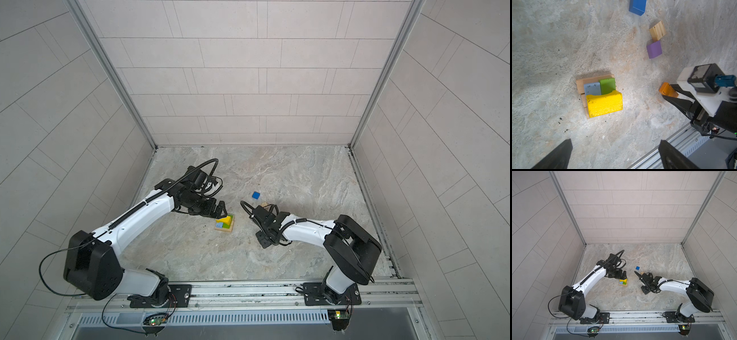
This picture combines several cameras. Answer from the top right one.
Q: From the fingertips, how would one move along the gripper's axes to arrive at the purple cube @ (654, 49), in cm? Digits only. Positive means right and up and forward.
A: (9.3, 6.8, 17.3)
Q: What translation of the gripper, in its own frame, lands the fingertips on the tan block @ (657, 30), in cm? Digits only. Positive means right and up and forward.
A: (10.0, 10.5, 18.7)
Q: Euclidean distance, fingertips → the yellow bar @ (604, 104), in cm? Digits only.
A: 6.6
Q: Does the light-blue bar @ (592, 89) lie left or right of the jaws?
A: left
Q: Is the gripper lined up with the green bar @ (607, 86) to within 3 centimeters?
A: yep
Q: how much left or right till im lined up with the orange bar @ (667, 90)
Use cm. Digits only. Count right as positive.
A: 14.5
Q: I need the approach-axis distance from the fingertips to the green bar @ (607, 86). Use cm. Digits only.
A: 10.2
